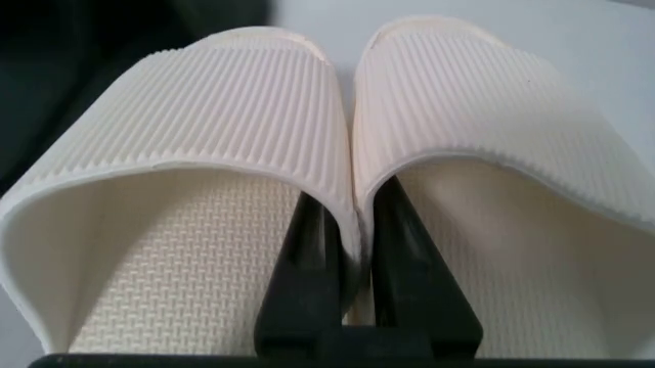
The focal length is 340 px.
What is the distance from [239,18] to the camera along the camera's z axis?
0.26 meters

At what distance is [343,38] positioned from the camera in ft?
0.90

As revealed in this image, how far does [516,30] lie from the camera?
0.957ft

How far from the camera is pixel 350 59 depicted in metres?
0.27

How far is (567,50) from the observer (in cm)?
28.3

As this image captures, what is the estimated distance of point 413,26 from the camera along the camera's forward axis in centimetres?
17.1

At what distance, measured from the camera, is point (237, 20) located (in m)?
0.26

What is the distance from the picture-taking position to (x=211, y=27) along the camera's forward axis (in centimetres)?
24.3

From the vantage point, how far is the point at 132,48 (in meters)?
0.22
